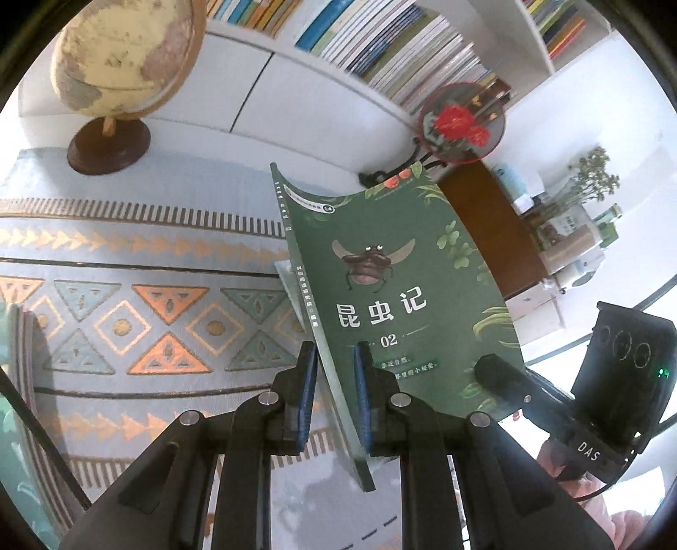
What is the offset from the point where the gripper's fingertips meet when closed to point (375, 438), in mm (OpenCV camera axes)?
(12, 11, -64)

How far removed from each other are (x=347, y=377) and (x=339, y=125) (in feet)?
1.547

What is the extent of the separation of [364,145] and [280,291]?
0.381 meters

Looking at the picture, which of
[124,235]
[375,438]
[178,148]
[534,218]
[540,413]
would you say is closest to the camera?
[375,438]

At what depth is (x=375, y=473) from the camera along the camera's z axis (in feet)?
0.858

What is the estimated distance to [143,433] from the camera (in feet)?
0.492

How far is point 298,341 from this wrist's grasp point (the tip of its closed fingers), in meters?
0.171

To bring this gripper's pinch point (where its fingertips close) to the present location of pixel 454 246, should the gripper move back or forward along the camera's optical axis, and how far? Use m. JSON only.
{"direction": "forward", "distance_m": 0.038}

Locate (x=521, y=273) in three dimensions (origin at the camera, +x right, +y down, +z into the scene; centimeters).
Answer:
(38.7, -1.8, 44.4)

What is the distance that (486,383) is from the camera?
127 millimetres

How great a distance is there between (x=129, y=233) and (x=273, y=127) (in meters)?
0.324

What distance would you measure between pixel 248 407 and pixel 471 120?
0.589m

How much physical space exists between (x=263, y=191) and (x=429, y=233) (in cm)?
28.3

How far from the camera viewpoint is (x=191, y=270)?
0.824 ft

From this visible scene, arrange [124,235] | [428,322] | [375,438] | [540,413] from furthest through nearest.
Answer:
1. [124,235]
2. [428,322]
3. [540,413]
4. [375,438]

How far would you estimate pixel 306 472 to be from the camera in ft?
0.721

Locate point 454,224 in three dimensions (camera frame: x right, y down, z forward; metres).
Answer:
(0.088, -0.043, 0.175)

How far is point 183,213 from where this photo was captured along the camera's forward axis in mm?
272

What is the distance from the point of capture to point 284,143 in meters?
0.452

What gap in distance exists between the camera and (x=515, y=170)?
579 mm

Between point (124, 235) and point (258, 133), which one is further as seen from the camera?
point (258, 133)

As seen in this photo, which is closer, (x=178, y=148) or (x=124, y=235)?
(x=124, y=235)

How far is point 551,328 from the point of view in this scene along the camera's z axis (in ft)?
4.086

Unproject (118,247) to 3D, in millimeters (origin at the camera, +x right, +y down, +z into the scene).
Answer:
(-232, -37, 204)

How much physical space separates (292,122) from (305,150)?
0.077 m

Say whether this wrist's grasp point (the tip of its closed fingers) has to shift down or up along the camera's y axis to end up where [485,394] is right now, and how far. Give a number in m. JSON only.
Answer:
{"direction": "down", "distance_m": 0.035}

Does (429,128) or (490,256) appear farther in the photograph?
(490,256)
